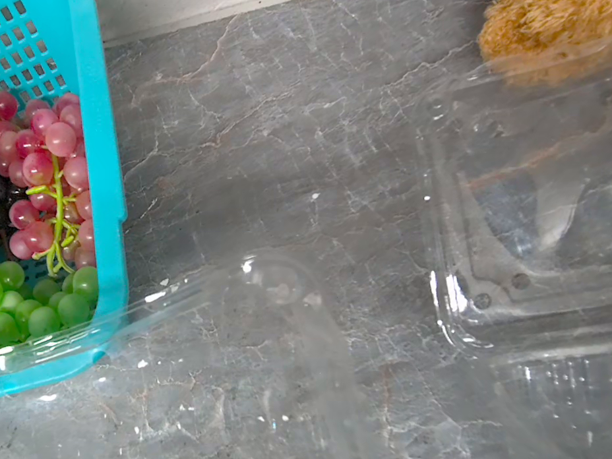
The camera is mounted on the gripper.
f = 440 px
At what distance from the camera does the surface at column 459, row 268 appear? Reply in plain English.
About 293 mm from the camera.
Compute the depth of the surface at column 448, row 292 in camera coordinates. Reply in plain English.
Roughly 287 mm from the viewpoint.
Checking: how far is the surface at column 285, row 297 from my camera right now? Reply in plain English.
The depth is 285 mm.
